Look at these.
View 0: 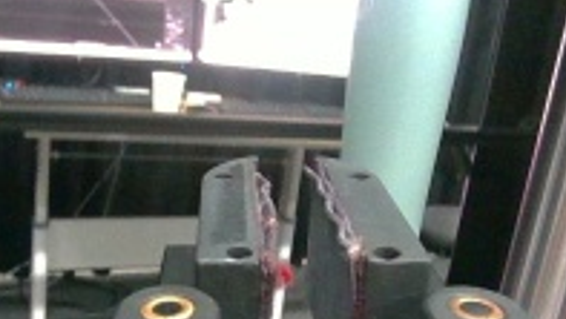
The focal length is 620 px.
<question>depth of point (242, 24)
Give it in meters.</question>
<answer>1.64 m.</answer>
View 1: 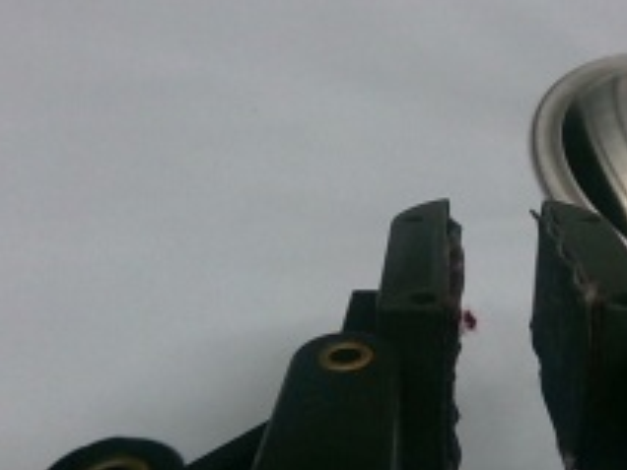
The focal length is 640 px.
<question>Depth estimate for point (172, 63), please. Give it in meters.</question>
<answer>0.22 m.</answer>
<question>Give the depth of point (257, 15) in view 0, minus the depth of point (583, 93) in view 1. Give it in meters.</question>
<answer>1.45 m.</answer>
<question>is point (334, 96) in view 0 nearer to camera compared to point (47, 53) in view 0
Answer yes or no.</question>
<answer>No.</answer>
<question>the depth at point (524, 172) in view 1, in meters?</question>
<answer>0.18 m.</answer>
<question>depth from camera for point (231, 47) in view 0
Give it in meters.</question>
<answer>1.64 m.</answer>
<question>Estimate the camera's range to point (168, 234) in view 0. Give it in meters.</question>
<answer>1.74 m.</answer>
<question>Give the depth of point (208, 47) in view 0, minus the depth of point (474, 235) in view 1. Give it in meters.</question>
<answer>1.45 m.</answer>
